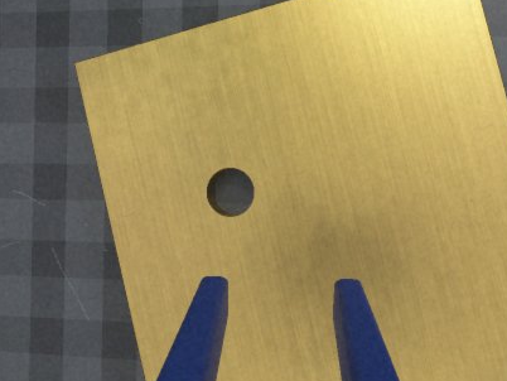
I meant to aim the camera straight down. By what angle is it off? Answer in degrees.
12
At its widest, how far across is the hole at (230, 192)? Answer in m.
0.016
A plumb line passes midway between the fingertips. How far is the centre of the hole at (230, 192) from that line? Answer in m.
0.033
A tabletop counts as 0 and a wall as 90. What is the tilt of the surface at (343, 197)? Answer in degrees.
0
